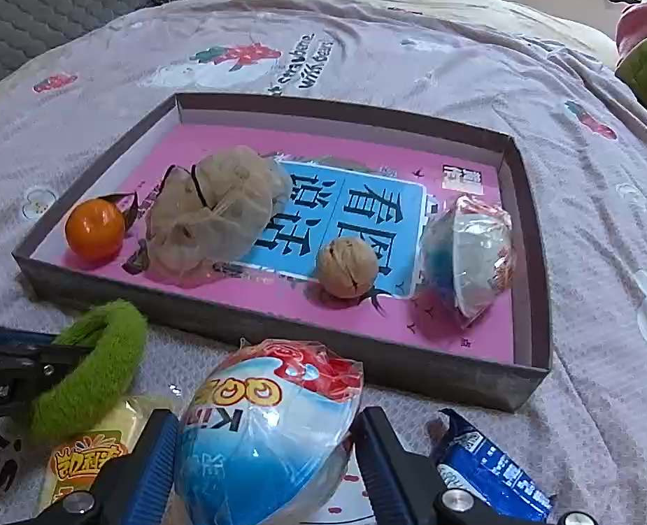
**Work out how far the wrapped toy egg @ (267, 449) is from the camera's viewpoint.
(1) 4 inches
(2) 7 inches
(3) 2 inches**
1

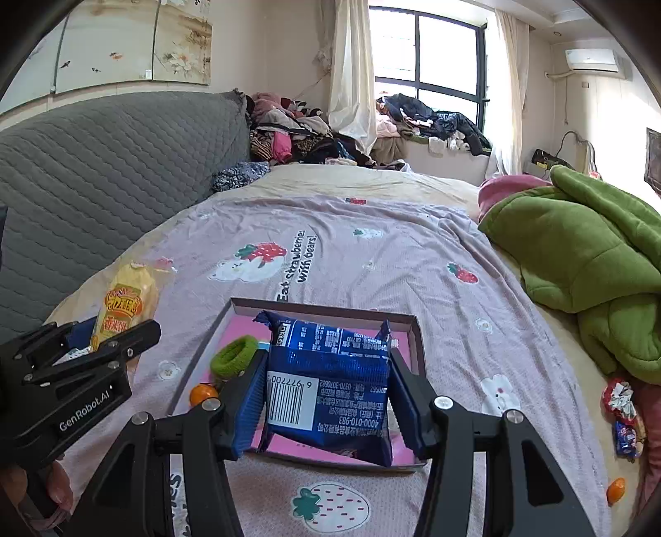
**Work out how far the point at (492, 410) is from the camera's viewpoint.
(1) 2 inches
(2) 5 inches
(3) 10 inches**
3

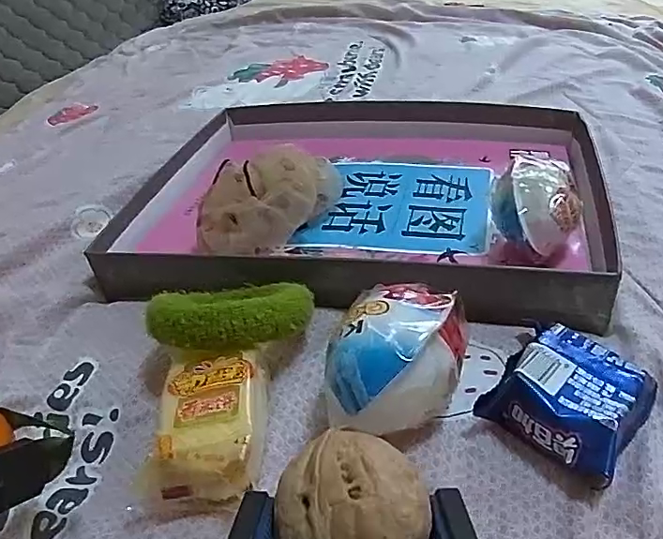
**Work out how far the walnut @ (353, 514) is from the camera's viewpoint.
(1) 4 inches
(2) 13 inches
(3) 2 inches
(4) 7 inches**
1

